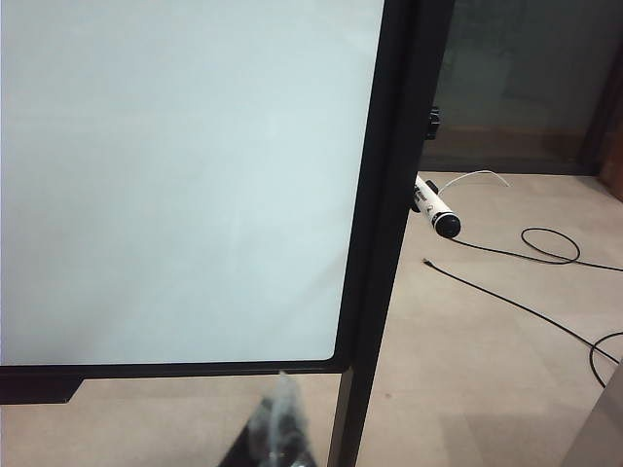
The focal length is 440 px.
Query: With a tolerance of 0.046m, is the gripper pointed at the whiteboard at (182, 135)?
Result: No.
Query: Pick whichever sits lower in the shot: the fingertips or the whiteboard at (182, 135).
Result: The fingertips.
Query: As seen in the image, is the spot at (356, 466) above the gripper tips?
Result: No.
